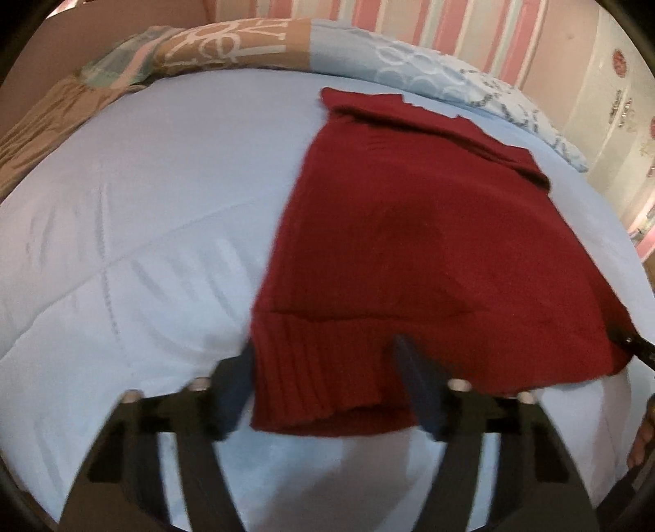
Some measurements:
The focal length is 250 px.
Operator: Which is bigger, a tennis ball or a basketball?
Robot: A basketball is bigger than a tennis ball.
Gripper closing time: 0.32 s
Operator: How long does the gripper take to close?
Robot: 0.32 s
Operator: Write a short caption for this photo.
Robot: A robot gripper reaches toward a red knitted garment lying on a light blue bedspread.
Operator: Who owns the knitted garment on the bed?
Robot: I can't tell from the photo who owns it.
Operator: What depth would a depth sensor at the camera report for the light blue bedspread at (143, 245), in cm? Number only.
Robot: 14.6
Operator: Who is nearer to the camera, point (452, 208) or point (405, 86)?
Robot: point (452, 208)
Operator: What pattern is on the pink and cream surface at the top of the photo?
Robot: Stripes
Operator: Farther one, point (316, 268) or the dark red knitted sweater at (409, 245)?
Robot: dark red knitted sweater at (409, 245)
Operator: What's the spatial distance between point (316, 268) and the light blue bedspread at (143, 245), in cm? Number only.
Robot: 12.8
